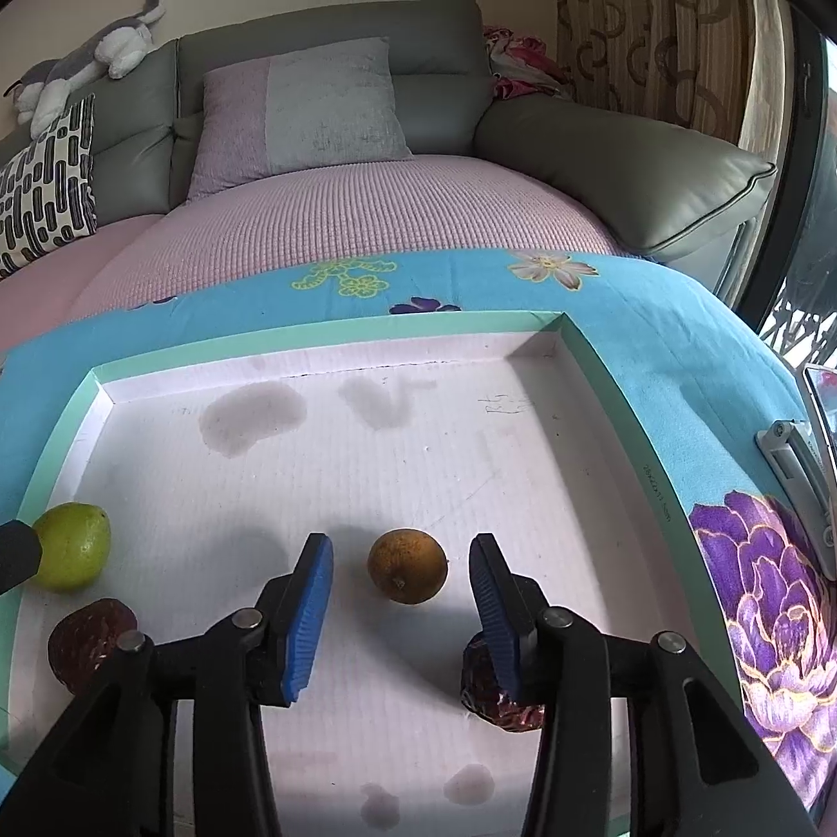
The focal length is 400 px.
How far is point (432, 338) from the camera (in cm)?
20.5
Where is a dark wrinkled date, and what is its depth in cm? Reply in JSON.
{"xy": [483, 696], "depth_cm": 8.8}
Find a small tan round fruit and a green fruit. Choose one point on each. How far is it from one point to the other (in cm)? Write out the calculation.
Small tan round fruit: at (405, 559), depth ≈ 11.7 cm
Green fruit: at (72, 533), depth ≈ 11.6 cm
Gap in the image plane ≈ 13.3 cm
Depth gap = 11.7 − 11.6 = 0.1 cm
Distance = √(gap in the image plane² + depth gap²) = √(13.3² + 0.1²) = 13.3 cm
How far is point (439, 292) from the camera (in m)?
0.26
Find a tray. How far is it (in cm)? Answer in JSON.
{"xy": [448, 425], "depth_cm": 18.6}
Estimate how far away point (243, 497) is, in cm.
16.3
